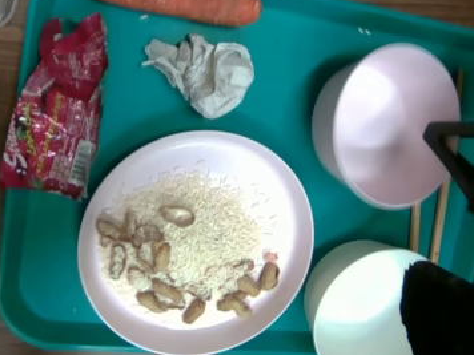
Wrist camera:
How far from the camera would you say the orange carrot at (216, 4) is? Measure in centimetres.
30.5 centimetres
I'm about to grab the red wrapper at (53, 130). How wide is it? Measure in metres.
0.055 metres
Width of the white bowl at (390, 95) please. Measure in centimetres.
11.2 centimetres
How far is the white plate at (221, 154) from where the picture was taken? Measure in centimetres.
34.0 centimetres
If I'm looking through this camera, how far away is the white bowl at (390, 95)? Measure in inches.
13.8 inches
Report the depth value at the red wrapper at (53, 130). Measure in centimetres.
30.2 centimetres
